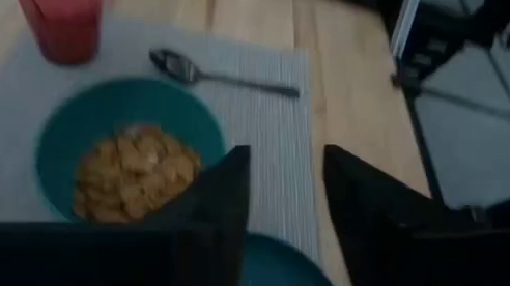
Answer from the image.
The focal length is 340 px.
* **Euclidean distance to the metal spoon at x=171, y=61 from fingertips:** 33.9 centimetres
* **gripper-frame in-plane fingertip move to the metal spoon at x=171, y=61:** 12.4 centimetres left and 3.7 centimetres down
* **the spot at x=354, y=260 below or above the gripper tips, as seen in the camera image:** Below
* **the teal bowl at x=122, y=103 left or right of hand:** Left
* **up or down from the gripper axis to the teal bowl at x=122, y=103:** Down
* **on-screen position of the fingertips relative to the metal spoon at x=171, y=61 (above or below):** Below
